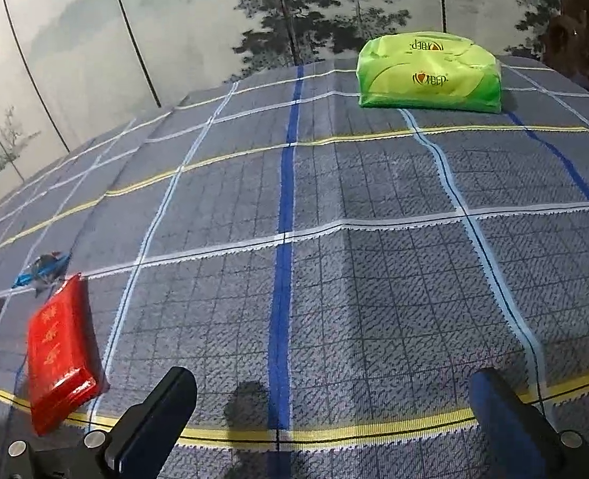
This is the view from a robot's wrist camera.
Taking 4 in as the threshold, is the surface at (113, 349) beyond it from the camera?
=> Yes
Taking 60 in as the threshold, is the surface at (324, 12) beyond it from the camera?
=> No
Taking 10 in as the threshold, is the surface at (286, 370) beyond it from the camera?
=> No
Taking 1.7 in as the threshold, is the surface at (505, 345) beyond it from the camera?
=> Yes
